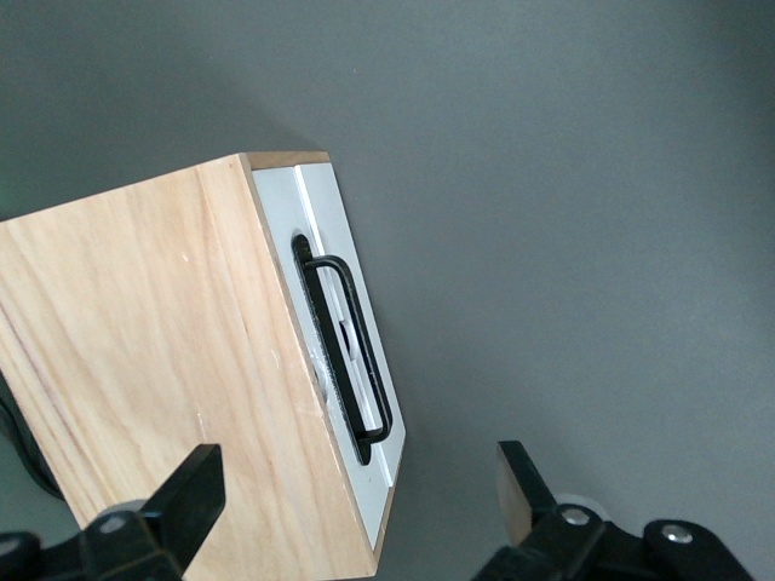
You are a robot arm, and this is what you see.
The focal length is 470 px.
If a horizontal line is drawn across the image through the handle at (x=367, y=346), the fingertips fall below it.
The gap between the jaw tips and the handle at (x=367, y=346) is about 22.0 centimetres.
